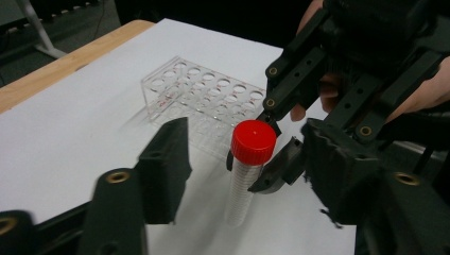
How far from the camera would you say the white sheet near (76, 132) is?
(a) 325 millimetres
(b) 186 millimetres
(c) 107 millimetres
a
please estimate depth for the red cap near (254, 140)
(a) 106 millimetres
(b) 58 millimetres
a
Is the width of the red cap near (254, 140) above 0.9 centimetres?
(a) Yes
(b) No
a
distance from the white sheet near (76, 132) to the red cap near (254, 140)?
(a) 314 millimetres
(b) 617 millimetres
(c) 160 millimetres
a
